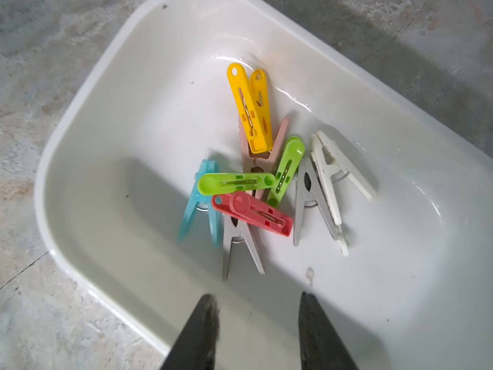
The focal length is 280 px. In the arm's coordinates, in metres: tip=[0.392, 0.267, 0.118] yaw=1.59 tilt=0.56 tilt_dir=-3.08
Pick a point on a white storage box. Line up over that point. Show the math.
White storage box: at (112, 110)
Going straight down, the gripper lands at: (256, 243)
Error right in the image: about -0.086 m
Error up in the image: about 0.080 m
Image right, in the arm's axes = (cos(yaw), sin(yaw)) = (cos(1.59), sin(1.59)) = (-0.019, 1.000)
Image up, in the arm's axes = (-sin(yaw), cos(yaw)) = (-1.000, -0.019)
Move = error right * image right + error up * image up = -0.086 * (-0.019, 1.000) + 0.080 * (-1.000, -0.019) = (-0.078, -0.088) m
Goal = tip + move = (0.392, 0.267) + (-0.078, -0.088) = (0.314, 0.179) m
Length of the move = sqrt((-0.078)^2 + (-0.088)^2) = 0.118 m
Lined up before moving (within 0.02 m)? 0.118 >= 0.02, so no
